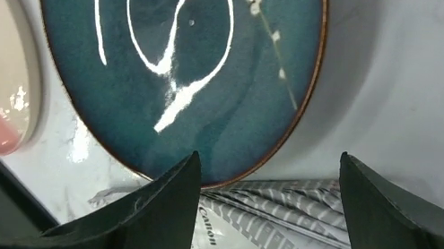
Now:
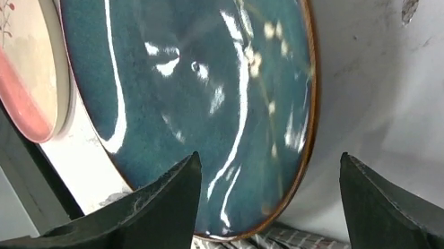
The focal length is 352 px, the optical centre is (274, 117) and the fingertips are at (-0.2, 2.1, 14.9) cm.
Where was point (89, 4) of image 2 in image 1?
out of view
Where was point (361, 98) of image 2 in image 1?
[362, 40]
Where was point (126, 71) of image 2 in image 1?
[111, 45]
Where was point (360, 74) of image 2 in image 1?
[359, 19]
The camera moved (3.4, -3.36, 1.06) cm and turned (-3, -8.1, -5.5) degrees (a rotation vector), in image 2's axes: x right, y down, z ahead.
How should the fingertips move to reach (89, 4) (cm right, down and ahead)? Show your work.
Match in image 1: out of view, so can't triangulate
Depth: about 23.5 cm
Right of the camera: about -12.5 cm
Down from the camera: about -7.7 cm
From the fingertips = (right, down, depth) - fingertips = (-12.5, -7.7, 23.5) - (-0.2, 2.1, 14.9) = (-12.3, -9.8, 8.6) cm
Is that point where the fingertips would close? no
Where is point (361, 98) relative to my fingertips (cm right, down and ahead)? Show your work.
Match in image 1: (362, 40)
Lens distortion: small
Corrected for the turn = (362, 40) rotated by (3, 8.1, 5.5) degrees = (427, 28)
Parallax in y = 28 - 98 = -70 px
Pixels from centre = 28 - 117 = -89 px
Depth = (focal length * move down - pixels from centre * move ahead) / parallax = (352 * (-3.36) - (-89) * 1.06) / (-70) = (-1182.72 - (-94.34)) / (-70) = -1088.38 / (-70) = 15.5 cm
Right of the camera = (x - centre x) * depth / focal length = (361 - 274) * 15.5 / 352 = 3.8 cm
Down from the camera = (y - centre y) * depth / focal length = (98 - 117) * 15.5 / 352 = -0.8 cm
From the fingertips = (right, down, depth) - fingertips = (3.8, -0.8, 15.5) - (-0.2, 2.1, 14.9) = (4.0, -2.9, 0.6) cm
Is that point where the fingertips would close? no
